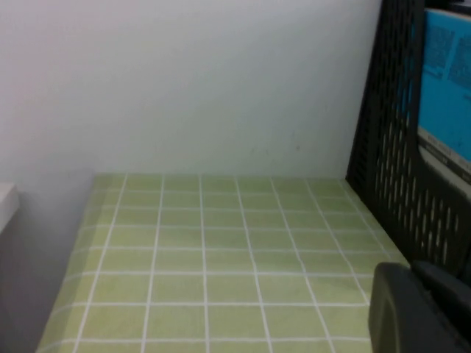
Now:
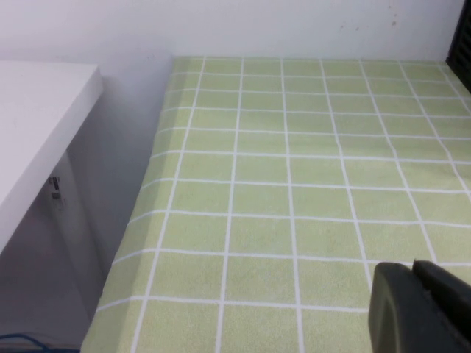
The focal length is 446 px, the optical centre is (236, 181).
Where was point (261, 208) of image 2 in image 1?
[177, 331]
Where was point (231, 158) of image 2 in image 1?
[148, 278]
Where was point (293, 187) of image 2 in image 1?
[209, 307]
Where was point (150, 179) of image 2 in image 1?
[61, 305]
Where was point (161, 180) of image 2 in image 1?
[73, 305]
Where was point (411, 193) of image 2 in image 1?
[319, 308]
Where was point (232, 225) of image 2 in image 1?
[146, 352]
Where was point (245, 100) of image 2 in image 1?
[164, 217]
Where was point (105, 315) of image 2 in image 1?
out of view
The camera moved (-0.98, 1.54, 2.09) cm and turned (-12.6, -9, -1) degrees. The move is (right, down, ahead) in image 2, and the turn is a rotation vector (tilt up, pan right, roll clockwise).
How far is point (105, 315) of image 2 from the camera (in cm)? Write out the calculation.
In image 1: out of view, so can't triangulate
Depth by eye ≈ 27.2 cm
